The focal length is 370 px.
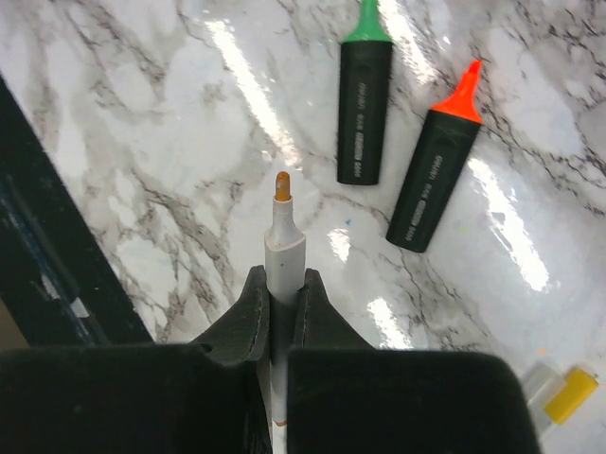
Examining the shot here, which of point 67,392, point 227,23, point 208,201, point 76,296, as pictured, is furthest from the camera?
point 76,296

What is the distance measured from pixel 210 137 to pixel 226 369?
0.211 metres

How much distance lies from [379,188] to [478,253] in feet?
0.216

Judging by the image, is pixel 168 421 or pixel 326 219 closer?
pixel 168 421

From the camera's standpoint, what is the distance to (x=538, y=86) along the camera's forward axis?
0.596 feet

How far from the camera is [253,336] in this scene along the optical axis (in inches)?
3.25

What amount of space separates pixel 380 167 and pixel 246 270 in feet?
0.360

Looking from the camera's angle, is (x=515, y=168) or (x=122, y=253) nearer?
(x=515, y=168)

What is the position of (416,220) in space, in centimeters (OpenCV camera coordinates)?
(5.9, -0.4, 19.9)

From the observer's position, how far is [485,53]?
18.5 centimetres

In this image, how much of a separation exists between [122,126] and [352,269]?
182 millimetres

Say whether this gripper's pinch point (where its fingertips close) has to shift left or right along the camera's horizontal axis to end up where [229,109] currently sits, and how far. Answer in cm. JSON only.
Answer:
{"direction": "left", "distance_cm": 4.1}

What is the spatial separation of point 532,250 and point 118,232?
0.883ft

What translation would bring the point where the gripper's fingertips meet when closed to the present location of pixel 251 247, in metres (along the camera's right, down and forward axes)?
(-0.029, -0.008, 0.095)

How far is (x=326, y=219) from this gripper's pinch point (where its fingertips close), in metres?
0.083

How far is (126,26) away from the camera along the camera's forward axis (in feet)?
0.774

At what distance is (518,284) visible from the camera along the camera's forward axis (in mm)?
203

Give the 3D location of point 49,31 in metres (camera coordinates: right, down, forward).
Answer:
(-0.176, -0.136, 0.253)

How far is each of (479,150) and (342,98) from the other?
77 mm

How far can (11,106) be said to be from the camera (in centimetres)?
27.5

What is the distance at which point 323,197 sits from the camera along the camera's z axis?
22.3cm

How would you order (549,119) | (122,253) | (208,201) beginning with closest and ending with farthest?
(549,119), (208,201), (122,253)

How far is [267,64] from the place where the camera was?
0.216 metres

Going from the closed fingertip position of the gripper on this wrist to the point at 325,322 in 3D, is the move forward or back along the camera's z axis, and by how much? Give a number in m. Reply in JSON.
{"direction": "back", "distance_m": 0.058}

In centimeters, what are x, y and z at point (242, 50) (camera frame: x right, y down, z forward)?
(-3.7, -10.6, 21.9)

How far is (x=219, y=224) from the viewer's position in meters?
0.247
